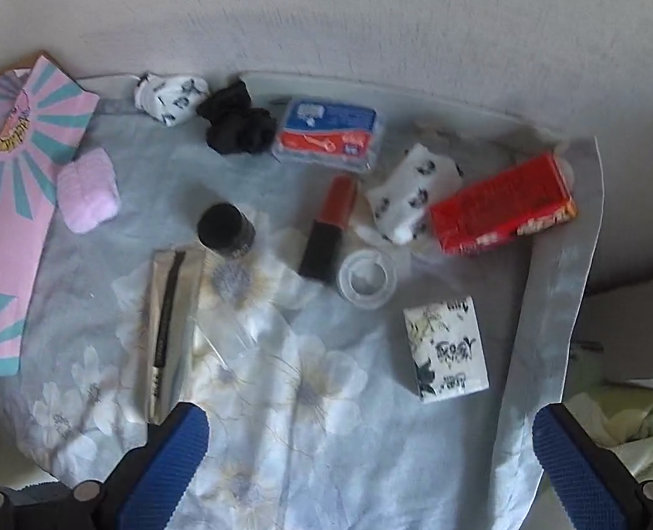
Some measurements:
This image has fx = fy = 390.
Is pixel <604, 499> located more distant from the camera compared to pixel <380, 263>? no
camera to pixel <241, 452> distance pls
I need it in inches. Tell me briefly. The z-distance from the camera to pixel <241, 452> is 10.0 in.
Tell me the distance between the camera and pixel <177, 325>. I need it in inches. Use a full sentence. Seen from the camera, pixel <177, 325> lies at a depth of 10.3 in.
how far away is pixel <364, 192> from the camera in this shot
I need it in inches. Tell me briefly. Looking through the camera, pixel <364, 192> is about 10.8 in away.
Work out how far pixel <131, 370> is from the camera's viewpoint. I need it in inches. Tell me briefly. The camera sees pixel <131, 370> at a depth of 10.9 in.
Looking at this photo, what's the depth of pixel <621, 87>, in inches? Tell me briefly. The camera is separated from pixel <621, 87> by 6.3 in.
Estimate the real-world distance between pixel <380, 263> and pixel <241, 452>. I need it in inches. Tell me briefly. The Euclidean distance from pixel <380, 263> to pixel <241, 452> measures 6.6 in.
How far are pixel <131, 370> and pixel <177, 325> from each other, in inches? Tell me briefly. The distance from pixel <131, 370> to pixel <177, 325> is 2.6 in.
